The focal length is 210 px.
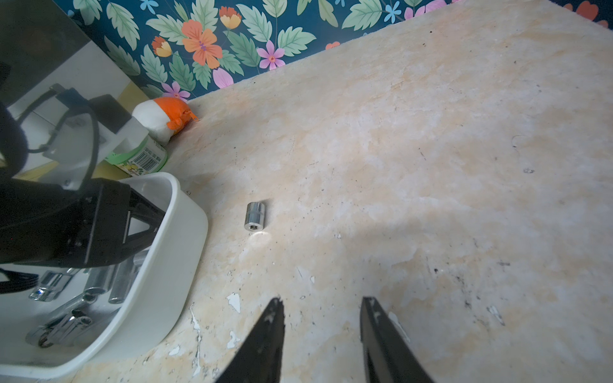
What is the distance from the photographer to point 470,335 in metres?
0.14

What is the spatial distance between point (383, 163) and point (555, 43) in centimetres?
26.4

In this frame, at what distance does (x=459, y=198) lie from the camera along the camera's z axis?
195 mm

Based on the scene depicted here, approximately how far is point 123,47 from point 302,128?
0.43 metres

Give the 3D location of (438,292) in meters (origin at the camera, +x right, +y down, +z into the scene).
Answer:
(0.093, 0.074, 0.162)

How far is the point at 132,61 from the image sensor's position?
44.8 centimetres

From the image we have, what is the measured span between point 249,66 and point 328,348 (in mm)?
488

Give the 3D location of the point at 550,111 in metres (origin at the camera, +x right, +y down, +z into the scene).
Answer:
(0.238, -0.071, 0.216)

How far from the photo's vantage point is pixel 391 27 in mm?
411

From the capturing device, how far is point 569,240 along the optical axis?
156mm

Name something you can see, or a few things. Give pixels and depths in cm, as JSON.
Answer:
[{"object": "beige marbled tabletop", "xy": [431, 165], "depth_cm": 22.1}, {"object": "shallow white plastic storage box", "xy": [181, 239], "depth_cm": 20.7}]

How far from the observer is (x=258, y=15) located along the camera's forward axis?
1.318 ft

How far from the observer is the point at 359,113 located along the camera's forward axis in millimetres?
295

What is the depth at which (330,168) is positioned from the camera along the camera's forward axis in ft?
0.84

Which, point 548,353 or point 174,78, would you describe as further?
point 174,78

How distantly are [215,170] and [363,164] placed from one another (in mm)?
216

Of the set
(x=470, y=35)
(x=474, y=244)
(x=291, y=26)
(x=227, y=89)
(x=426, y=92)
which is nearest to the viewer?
(x=474, y=244)

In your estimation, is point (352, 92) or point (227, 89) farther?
point (227, 89)
